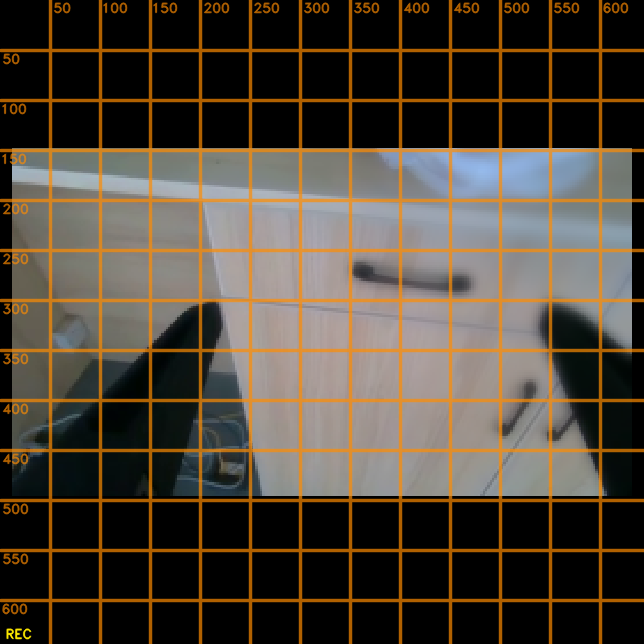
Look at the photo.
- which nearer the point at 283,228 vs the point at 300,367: The point at 283,228.
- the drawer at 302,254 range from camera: 45.4 cm.
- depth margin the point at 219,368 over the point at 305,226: 95.3 cm.
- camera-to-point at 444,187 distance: 40.0 cm.
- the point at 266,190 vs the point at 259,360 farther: The point at 259,360.
